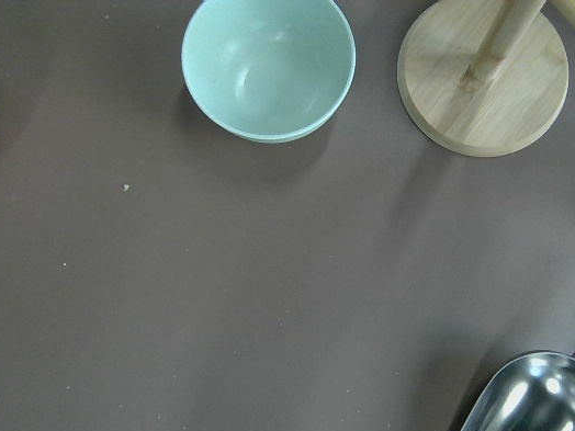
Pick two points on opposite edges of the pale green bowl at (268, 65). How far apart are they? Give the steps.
Real size ≈ 13.2 cm
Edges: (182, 71), (353, 71)
Apparent size = 353 - 182 = 171 px
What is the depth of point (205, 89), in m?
0.408
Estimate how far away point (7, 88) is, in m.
0.444
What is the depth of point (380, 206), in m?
0.440
